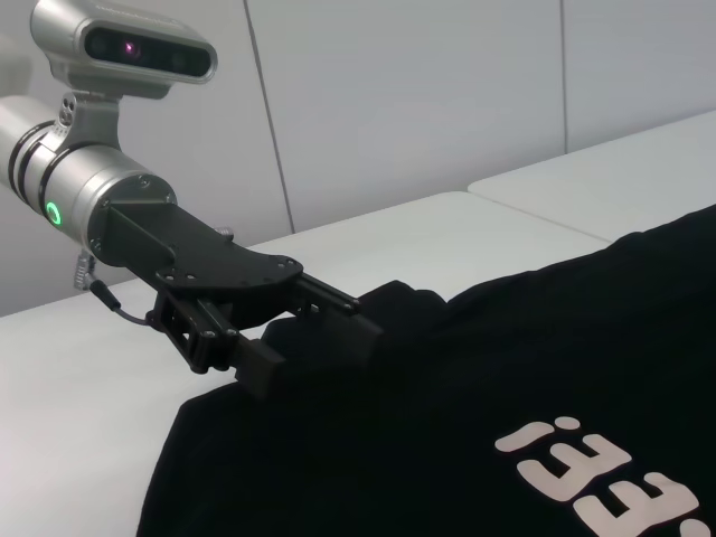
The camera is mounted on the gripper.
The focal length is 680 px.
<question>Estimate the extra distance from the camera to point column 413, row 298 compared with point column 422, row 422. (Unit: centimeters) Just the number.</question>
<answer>15.9</answer>
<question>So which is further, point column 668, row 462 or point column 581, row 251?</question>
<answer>point column 581, row 251</answer>
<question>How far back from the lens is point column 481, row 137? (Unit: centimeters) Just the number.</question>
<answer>88.7</answer>
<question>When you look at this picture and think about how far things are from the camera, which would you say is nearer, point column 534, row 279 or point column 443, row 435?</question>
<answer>point column 443, row 435</answer>
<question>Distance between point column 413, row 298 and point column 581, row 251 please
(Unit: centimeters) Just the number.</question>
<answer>16.7</answer>
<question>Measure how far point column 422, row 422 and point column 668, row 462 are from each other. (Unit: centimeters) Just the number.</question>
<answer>13.6</answer>
